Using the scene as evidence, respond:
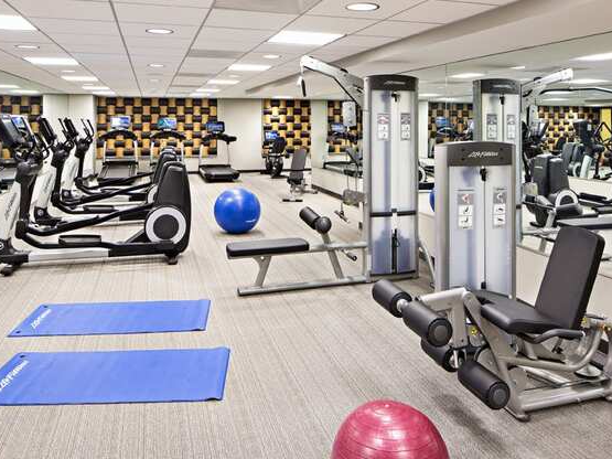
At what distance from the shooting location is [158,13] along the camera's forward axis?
4682 millimetres

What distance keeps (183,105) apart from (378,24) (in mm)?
12062

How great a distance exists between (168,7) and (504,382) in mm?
3577

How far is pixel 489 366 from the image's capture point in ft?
9.19

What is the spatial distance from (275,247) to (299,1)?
1.90 metres

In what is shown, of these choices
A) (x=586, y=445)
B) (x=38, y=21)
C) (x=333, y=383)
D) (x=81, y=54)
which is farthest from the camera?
(x=81, y=54)

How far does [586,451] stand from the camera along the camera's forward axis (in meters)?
2.35

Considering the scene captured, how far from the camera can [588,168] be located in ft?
17.0

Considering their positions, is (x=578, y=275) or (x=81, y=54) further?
(x=81, y=54)

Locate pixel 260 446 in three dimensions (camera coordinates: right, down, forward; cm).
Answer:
(-19, 89, 241)

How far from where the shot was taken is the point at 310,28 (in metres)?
5.36

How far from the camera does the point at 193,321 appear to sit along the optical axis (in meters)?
3.98

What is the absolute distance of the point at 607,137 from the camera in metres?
4.99

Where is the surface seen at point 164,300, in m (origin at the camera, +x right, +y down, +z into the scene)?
(-1.09, 0.55, 4.52)

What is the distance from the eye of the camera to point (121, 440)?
244cm

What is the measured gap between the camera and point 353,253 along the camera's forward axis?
20.0ft

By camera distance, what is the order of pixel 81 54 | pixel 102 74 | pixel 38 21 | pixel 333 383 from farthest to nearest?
1. pixel 102 74
2. pixel 81 54
3. pixel 38 21
4. pixel 333 383

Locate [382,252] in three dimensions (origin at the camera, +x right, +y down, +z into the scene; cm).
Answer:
(65, 19, 504)

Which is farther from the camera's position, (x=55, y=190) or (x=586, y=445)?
(x=55, y=190)

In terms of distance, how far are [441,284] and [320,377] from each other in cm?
81

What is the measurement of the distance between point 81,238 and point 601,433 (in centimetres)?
479

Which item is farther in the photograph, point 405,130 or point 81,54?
point 81,54

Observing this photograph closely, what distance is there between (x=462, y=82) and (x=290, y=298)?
357 cm
